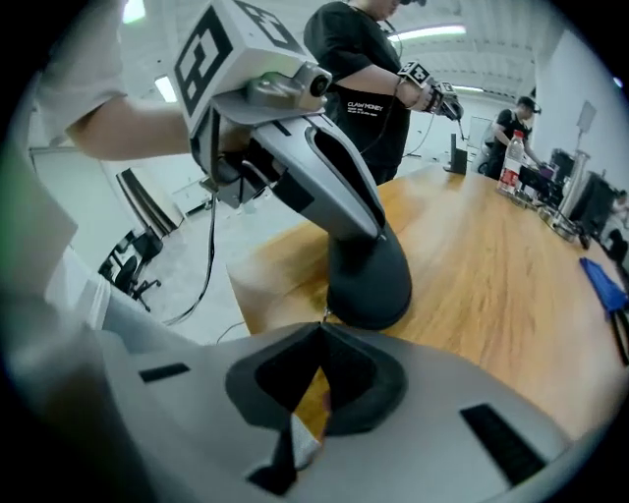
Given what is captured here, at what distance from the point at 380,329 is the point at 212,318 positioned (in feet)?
4.93

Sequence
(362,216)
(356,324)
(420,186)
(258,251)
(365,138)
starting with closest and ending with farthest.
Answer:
(362,216), (356,324), (258,251), (420,186), (365,138)

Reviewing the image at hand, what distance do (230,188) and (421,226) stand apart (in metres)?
0.27

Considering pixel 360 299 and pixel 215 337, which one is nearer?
pixel 360 299

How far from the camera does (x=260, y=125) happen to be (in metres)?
0.07

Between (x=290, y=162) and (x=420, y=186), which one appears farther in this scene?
(x=420, y=186)

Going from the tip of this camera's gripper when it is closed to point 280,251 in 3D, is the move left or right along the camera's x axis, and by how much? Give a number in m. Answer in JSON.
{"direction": "left", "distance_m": 0.049}

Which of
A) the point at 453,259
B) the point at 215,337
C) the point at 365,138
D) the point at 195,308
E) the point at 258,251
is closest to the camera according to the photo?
the point at 453,259

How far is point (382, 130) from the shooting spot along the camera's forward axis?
0.43 m

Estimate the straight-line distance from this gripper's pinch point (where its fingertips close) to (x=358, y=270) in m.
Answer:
0.06

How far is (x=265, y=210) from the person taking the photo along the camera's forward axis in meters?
2.48

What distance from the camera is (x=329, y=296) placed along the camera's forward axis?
131mm

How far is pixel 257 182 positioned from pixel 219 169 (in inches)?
1.41

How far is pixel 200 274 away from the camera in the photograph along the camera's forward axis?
1.58 m

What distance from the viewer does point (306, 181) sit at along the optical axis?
9.0 centimetres

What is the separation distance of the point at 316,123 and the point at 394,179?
38.6cm

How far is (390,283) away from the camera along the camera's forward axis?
11.6 centimetres

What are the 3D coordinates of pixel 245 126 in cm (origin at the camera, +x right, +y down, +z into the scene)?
(-4.4, -7.4, 6.9)

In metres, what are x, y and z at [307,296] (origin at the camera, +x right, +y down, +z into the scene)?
(-0.012, 0.050, 0.153)

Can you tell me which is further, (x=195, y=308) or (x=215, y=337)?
(x=195, y=308)

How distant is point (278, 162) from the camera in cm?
9.3

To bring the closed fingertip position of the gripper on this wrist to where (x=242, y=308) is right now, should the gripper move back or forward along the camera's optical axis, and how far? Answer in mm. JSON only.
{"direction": "forward", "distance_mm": 44}

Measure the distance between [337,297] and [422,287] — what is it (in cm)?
9.1

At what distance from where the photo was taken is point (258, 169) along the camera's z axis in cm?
10.3

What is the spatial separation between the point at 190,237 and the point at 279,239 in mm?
3376

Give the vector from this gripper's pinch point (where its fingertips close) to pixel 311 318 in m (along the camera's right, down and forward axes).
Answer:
(0.000, 0.013, 0.026)

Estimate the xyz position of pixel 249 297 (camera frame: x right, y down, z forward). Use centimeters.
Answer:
(-8.2, 5.7, 16.2)
